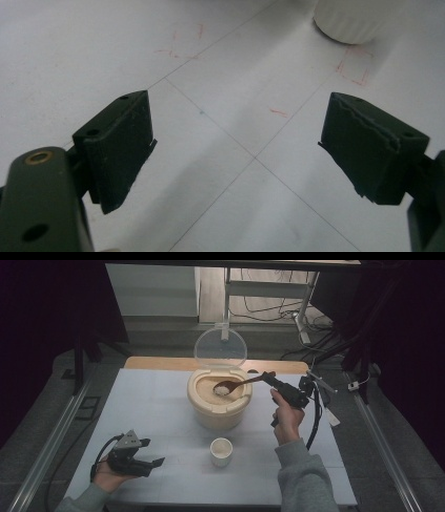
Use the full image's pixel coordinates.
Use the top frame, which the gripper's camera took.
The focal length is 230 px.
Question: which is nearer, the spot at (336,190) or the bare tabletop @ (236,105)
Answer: spot at (336,190)

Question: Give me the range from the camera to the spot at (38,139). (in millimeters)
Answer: 141

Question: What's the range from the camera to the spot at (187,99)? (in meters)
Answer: 0.167

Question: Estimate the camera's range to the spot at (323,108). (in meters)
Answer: 0.175

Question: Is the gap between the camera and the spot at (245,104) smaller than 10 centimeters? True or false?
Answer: false

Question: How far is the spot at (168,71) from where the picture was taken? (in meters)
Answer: 0.178

